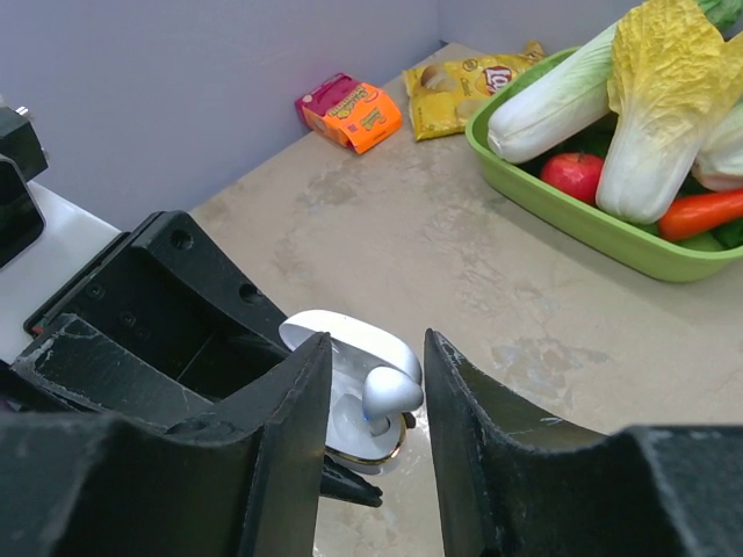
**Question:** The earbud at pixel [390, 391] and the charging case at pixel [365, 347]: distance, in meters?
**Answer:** ~0.018 meters

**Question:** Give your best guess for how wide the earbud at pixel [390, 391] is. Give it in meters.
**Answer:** ~0.017 meters

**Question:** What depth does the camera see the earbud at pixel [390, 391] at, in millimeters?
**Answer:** ~132 millimeters

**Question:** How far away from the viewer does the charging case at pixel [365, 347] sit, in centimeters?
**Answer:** ~14.3 centimeters

